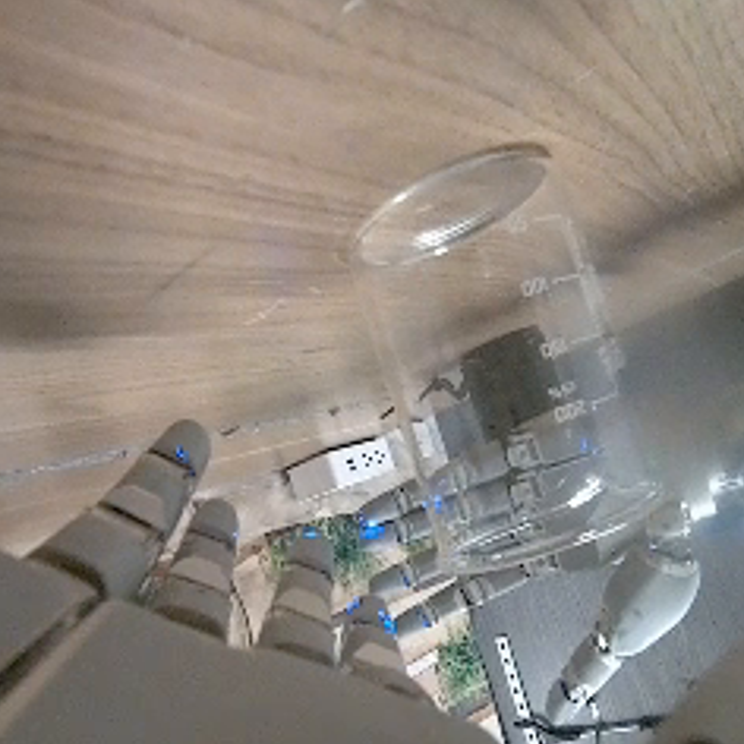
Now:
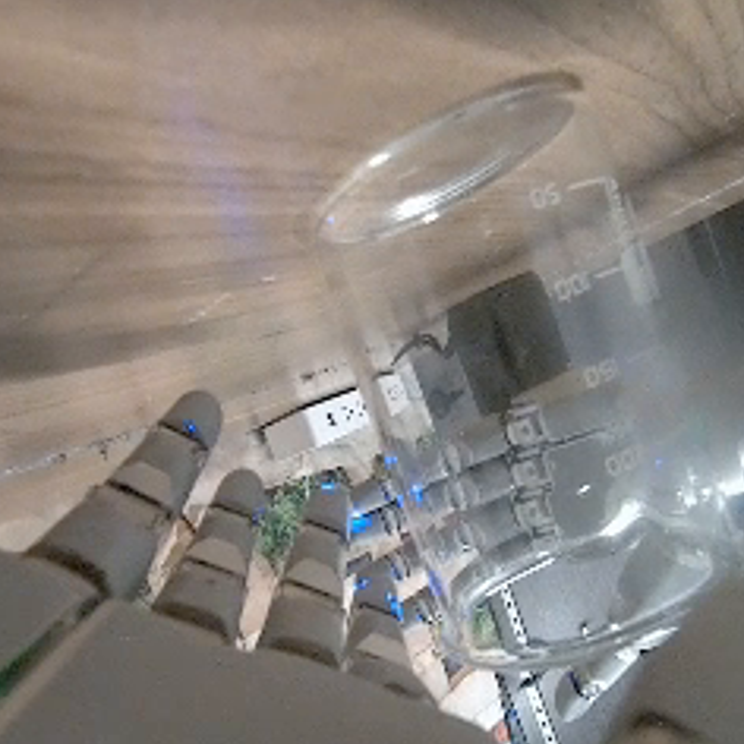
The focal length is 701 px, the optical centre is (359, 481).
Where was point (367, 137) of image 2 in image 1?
[395, 179]
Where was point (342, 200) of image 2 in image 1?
[374, 226]
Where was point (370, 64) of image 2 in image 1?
[395, 128]
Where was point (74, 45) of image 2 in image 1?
[230, 106]
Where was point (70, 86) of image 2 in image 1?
[222, 129]
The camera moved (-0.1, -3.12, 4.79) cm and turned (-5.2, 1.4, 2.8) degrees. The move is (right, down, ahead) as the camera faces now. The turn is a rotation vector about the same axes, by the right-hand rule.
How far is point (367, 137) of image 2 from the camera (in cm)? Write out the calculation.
In image 1: (395, 179)
Lens distortion: small, but non-square pixels can throw off triangulation
Depth by eye: about 12.1 cm
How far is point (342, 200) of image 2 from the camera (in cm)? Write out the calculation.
In image 1: (374, 226)
Lens distortion: small, but non-square pixels can throw off triangulation
Depth by eye: about 13.2 cm
